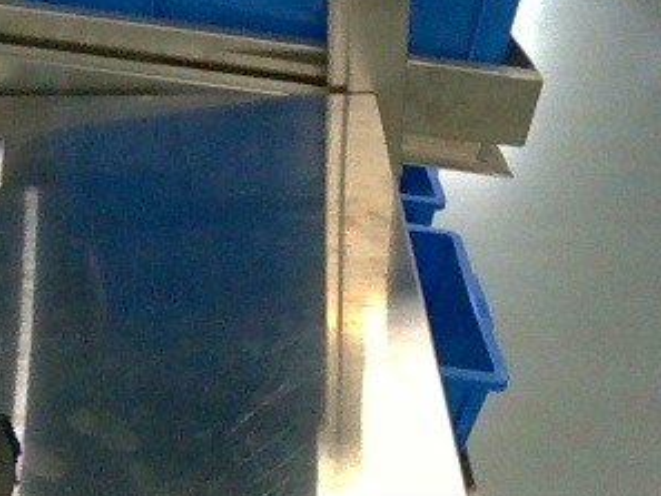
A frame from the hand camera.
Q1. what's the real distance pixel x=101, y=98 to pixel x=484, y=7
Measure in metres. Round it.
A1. approx 0.35 m

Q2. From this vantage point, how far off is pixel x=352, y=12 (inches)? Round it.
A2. 28 in or so.

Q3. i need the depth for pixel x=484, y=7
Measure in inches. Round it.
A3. Looks like 31 in.

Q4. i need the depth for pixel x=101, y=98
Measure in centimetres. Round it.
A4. 73 cm, roughly.

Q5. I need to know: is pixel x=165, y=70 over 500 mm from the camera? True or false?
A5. true

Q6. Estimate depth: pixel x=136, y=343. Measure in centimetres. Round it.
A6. 44 cm from the camera.

